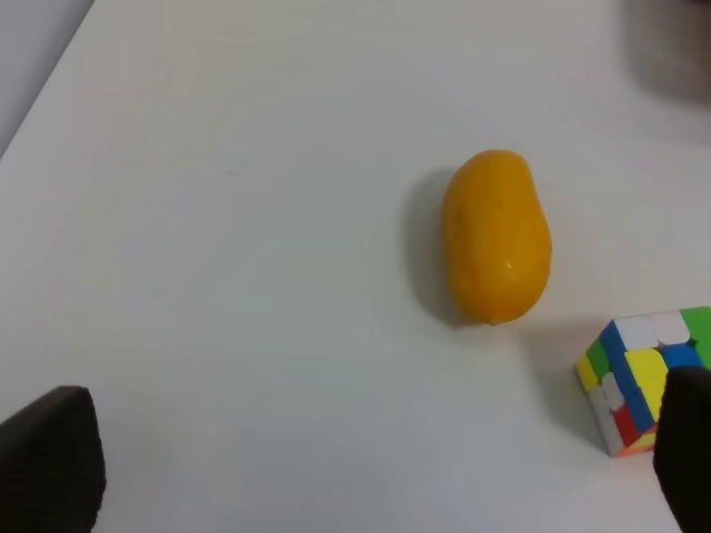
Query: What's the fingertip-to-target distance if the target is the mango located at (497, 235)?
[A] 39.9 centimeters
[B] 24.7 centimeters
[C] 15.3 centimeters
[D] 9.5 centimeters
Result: [C]
